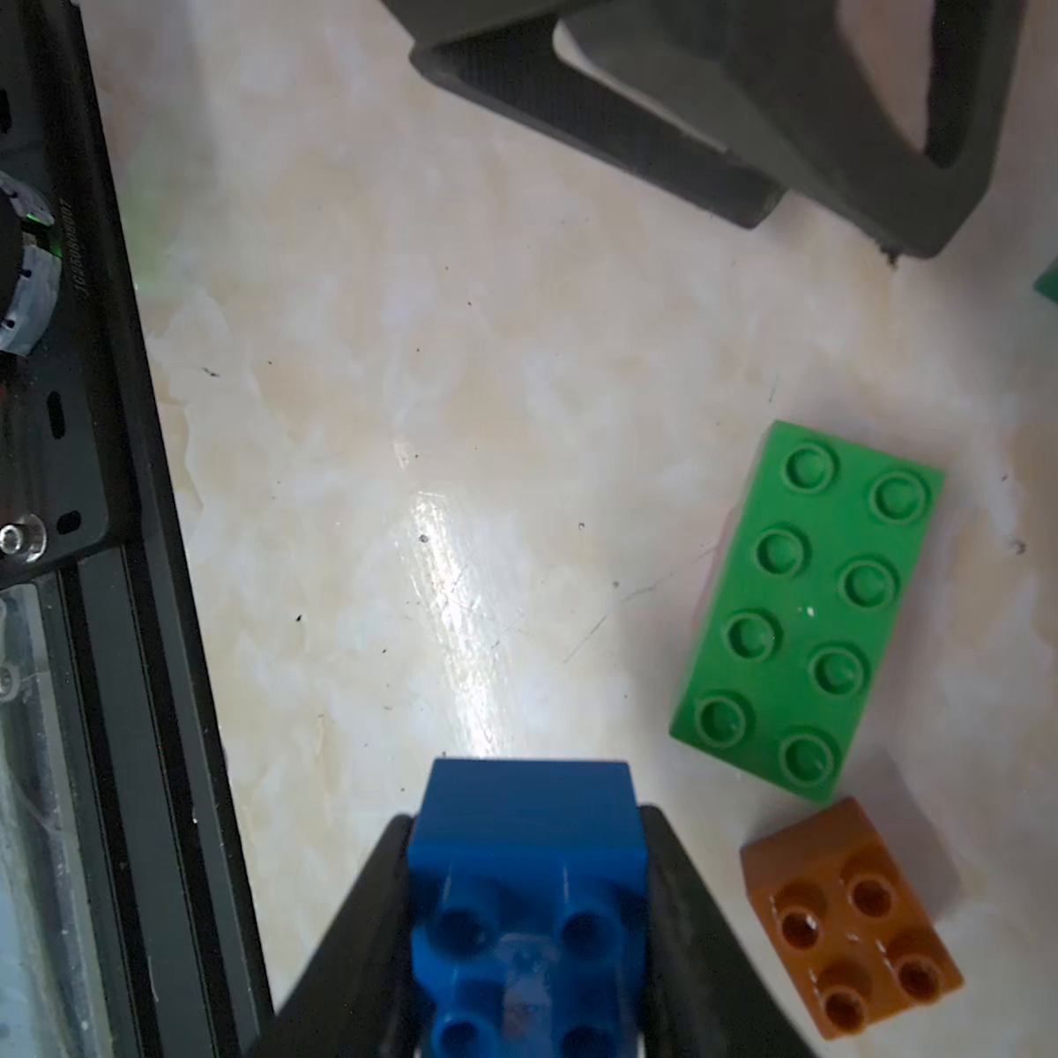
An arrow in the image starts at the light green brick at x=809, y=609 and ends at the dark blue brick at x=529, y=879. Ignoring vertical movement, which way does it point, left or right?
left
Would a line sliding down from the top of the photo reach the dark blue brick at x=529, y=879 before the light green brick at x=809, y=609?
no
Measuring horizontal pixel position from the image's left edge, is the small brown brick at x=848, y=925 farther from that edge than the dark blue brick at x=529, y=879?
yes
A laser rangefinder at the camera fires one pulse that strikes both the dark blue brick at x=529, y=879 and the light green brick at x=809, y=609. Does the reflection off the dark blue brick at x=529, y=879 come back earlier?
yes
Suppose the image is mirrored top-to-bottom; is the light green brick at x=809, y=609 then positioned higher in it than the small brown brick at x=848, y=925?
no
